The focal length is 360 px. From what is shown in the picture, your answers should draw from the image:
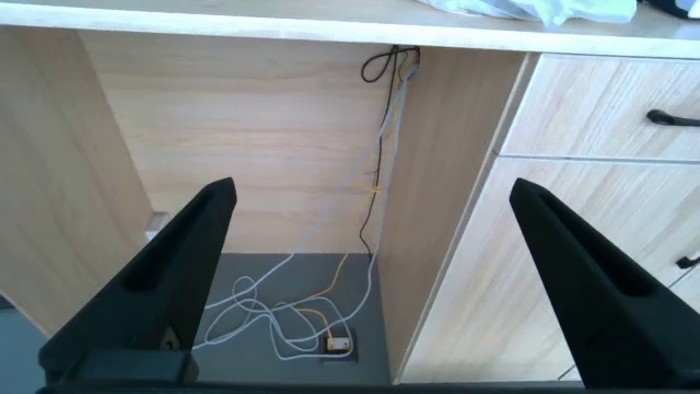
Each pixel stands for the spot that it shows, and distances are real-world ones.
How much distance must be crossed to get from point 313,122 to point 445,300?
590 millimetres

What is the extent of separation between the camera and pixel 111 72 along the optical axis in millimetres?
893

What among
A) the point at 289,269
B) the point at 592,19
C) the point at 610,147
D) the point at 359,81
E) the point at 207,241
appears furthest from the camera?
the point at 289,269

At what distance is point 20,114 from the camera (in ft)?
2.18

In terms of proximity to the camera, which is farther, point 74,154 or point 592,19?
point 74,154

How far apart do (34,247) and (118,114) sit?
41.1 cm

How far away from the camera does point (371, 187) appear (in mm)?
1188

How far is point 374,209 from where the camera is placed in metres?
1.25

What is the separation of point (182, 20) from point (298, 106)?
2.267ft

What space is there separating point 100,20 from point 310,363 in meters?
1.06

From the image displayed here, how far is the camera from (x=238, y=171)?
1117 millimetres

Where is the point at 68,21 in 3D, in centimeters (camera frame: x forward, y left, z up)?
(30.2, 23.3, 15.2)

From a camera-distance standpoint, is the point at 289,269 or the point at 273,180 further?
the point at 289,269

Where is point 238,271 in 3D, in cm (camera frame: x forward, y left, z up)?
(132.0, 39.8, -24.7)

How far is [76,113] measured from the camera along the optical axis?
81.7 cm

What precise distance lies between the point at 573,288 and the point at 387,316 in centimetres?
113.0

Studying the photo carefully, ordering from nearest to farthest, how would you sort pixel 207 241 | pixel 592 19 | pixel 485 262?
1. pixel 207 241
2. pixel 592 19
3. pixel 485 262

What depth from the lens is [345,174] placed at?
3.768 feet

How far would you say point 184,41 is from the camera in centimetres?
85.5

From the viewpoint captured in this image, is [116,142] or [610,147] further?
[116,142]

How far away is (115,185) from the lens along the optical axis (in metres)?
0.98

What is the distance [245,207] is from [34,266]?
584mm

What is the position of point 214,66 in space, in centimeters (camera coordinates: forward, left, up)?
(89.9, 33.1, 34.2)
